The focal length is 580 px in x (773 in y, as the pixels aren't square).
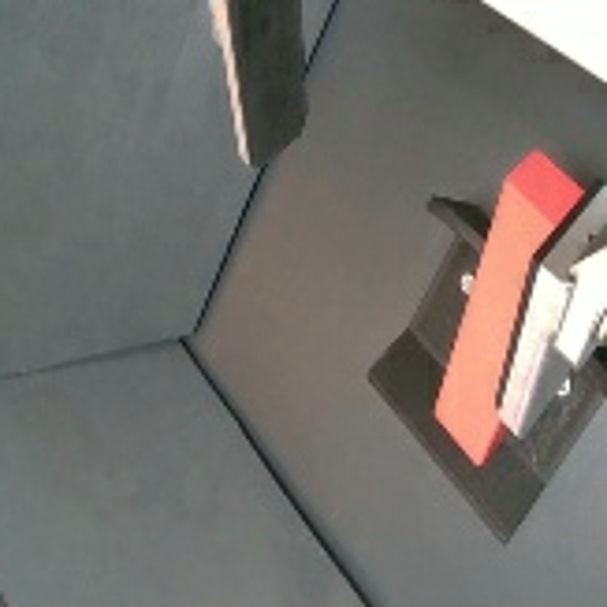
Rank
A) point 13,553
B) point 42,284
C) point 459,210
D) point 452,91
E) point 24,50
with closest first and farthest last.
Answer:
1. point 459,210
2. point 452,91
3. point 24,50
4. point 13,553
5. point 42,284

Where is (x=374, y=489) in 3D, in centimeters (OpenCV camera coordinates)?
(5.3, 10.5, 42.7)

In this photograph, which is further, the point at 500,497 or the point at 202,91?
the point at 202,91

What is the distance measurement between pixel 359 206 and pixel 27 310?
289 millimetres

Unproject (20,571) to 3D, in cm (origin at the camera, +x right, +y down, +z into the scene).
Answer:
(-21.6, 15.5, 45.3)

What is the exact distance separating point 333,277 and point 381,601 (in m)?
0.188

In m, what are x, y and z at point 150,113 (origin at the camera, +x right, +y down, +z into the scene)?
(-0.111, -0.104, 0.448)

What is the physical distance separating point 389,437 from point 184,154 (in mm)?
223

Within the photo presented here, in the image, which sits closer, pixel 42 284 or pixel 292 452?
pixel 292 452

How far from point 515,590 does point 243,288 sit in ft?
0.894

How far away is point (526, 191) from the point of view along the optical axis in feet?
0.809

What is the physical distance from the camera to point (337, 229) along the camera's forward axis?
1.427ft

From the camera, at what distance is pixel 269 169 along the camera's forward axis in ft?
1.536

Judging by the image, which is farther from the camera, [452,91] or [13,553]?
[13,553]

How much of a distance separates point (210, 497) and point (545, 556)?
257 mm

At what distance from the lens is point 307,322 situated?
1.490 feet

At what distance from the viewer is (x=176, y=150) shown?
458mm

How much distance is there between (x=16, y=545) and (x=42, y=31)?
0.287m

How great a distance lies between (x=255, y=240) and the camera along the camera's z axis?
1.574 feet

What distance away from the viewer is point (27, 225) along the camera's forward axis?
1.575 ft

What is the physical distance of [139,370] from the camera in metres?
0.520

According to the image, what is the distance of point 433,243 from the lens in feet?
1.285

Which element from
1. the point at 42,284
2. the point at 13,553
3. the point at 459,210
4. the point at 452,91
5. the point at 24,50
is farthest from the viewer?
the point at 42,284
